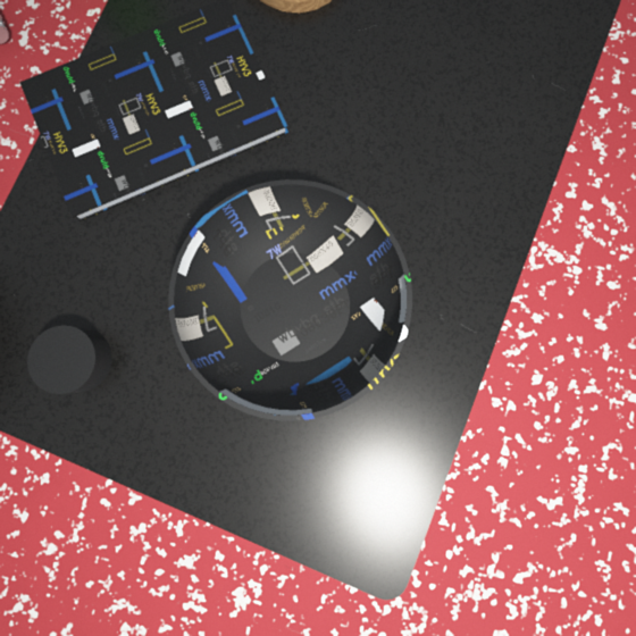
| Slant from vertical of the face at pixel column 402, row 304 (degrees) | 14 deg |
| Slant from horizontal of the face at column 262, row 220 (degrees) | 52 deg |
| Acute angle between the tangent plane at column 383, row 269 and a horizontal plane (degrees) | 58 deg |
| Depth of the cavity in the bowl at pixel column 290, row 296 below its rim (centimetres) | 5.0 centimeters |
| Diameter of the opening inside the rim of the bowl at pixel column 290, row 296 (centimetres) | 15.4 centimeters |
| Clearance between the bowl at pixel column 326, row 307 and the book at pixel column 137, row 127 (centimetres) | 6.5 centimeters |
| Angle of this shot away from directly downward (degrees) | 6 deg |
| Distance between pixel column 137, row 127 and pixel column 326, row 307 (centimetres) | 21.2 centimeters |
